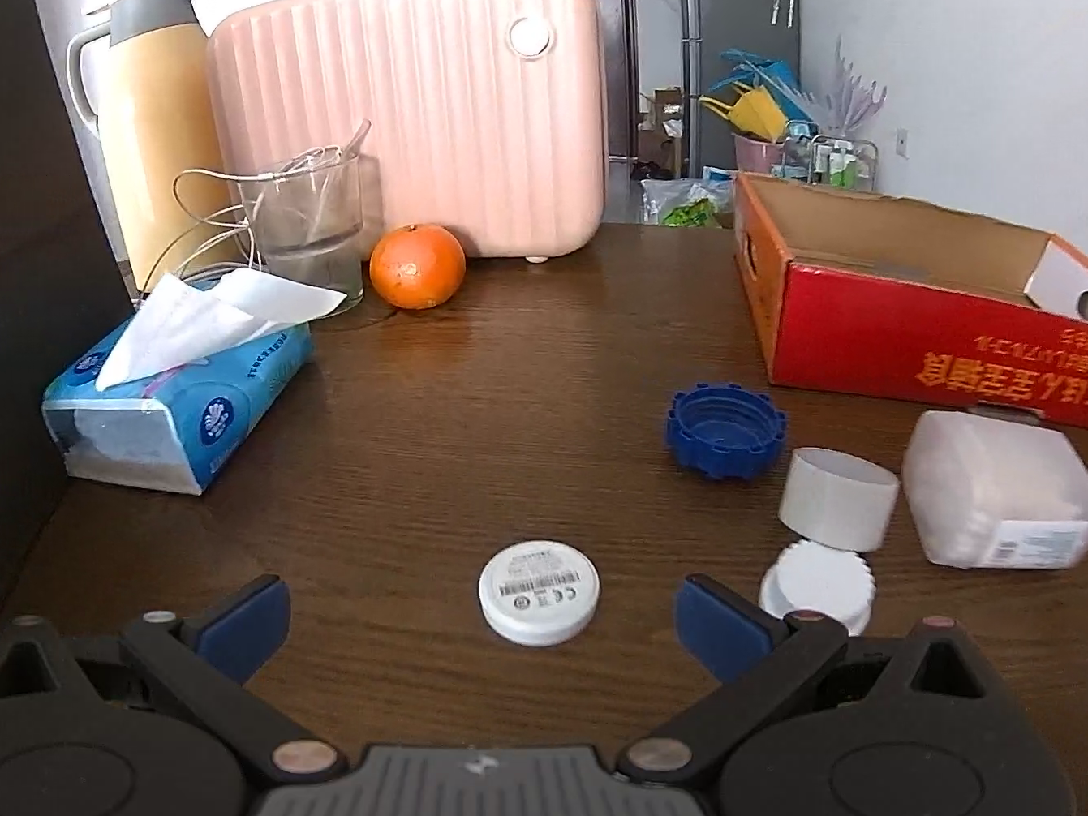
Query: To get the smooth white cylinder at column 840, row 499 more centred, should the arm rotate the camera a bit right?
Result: yes
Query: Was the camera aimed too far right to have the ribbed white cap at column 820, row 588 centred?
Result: no
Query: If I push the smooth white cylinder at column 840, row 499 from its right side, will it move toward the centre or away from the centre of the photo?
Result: toward the centre
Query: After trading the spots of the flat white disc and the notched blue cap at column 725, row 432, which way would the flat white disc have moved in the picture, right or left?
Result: right
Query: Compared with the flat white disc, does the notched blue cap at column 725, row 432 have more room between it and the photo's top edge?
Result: no
